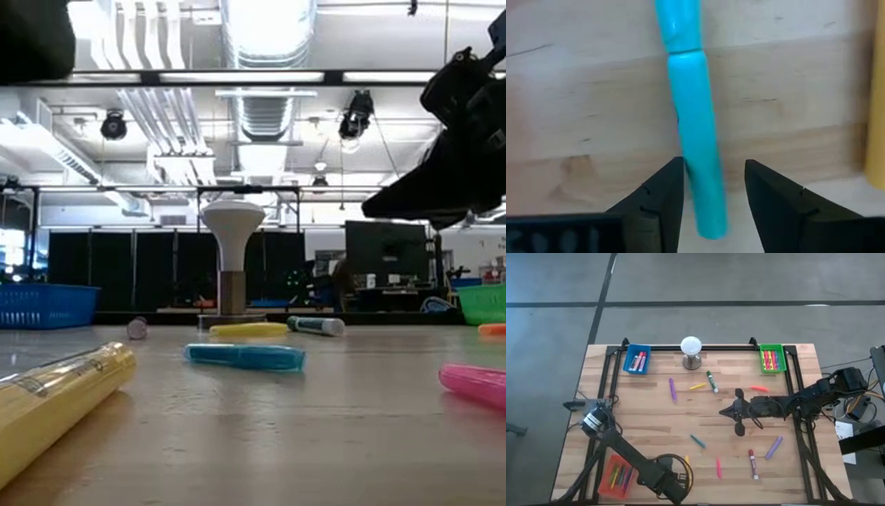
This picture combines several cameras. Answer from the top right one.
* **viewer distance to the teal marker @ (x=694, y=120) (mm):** 91
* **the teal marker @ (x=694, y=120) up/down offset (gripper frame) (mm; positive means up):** +27
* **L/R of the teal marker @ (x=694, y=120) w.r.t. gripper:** left
